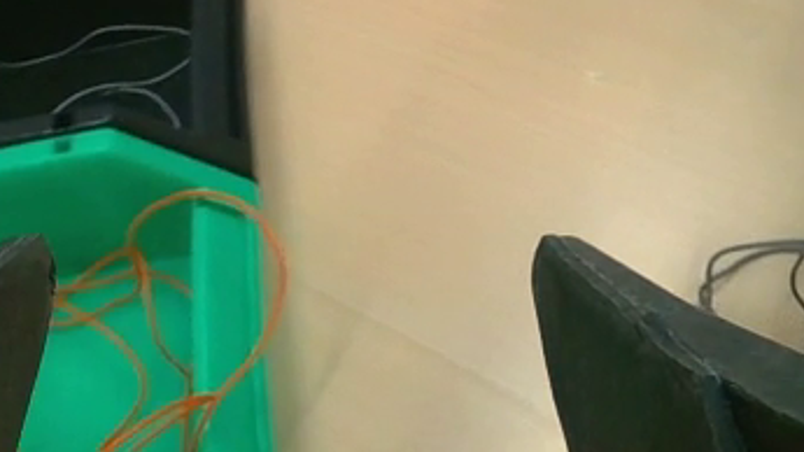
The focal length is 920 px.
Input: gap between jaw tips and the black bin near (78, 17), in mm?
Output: The black bin near (78, 17) is 301 mm away.
